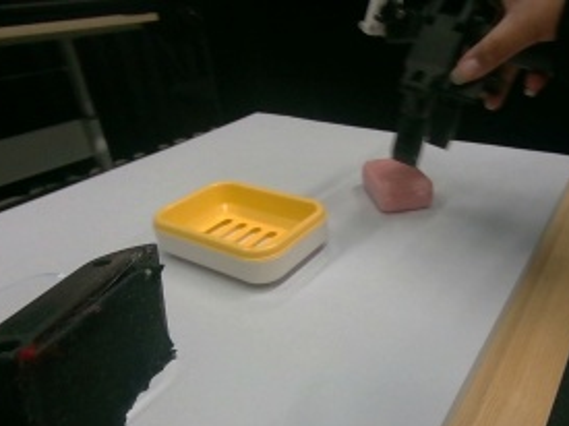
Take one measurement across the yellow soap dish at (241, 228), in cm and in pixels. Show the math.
Physical size: about 13.8 cm
Edge pixels: (157, 212), (314, 249)
Size in the image = sqrt((314 - 157)^2 + (249 - 212)^2) = 161 px
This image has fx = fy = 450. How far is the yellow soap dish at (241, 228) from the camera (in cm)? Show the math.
Distance from the camera = focal length * physical size / size in the image = 450 * 13.8 / 161 = 38.6 cm
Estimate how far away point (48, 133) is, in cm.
171.4
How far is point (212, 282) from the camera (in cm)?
35.1
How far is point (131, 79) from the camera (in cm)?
210.6
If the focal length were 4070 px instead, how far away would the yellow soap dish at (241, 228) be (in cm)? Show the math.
Distance from the camera = focal length * physical size / size in the image = 4070 * 13.8 / 161 = 348.9 cm
